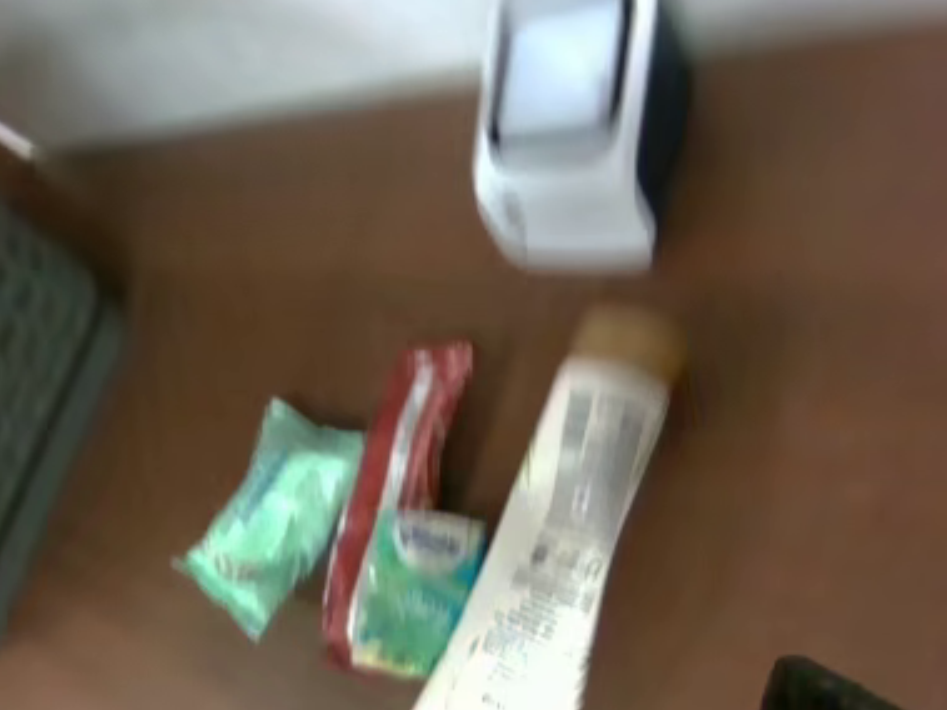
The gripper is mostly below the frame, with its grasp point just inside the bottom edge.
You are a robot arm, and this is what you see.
Where's the red wrapper relative to the claw, left or right? Reply in plain English.

From the hand's current position, the red wrapper is to the right.

Where's the teal packet at 253,558 relative to the claw, left or right? Reply in plain English.

From the hand's current position, the teal packet at 253,558 is to the left.

how far do I still have to push forward to be even with the red wrapper
I need it in centimetres. Reply in plain English.

Only counting the approach direction, the red wrapper is forward of the fingertip plane by 29.3 cm.

